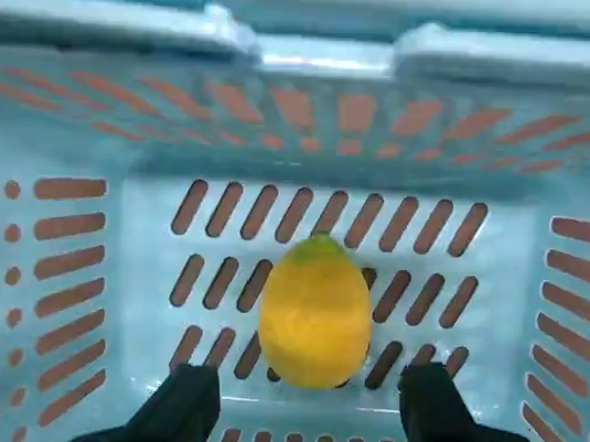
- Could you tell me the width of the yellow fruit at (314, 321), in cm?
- 6.2 cm wide.
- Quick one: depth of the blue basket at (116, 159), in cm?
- 24.6 cm, roughly.
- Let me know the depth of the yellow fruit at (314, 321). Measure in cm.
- The yellow fruit at (314, 321) sits about 22.1 cm away.
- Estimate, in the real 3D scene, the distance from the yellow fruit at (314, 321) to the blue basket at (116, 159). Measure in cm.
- Close to 14.9 cm.
